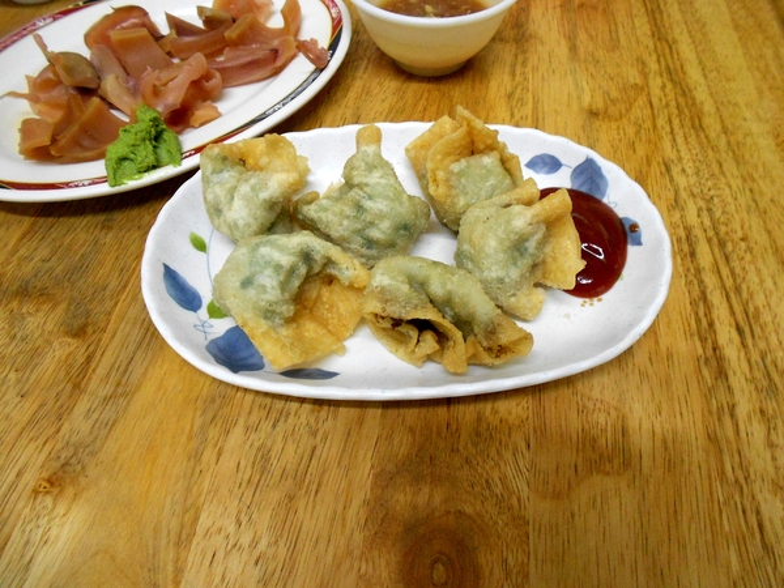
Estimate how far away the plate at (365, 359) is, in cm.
29.5
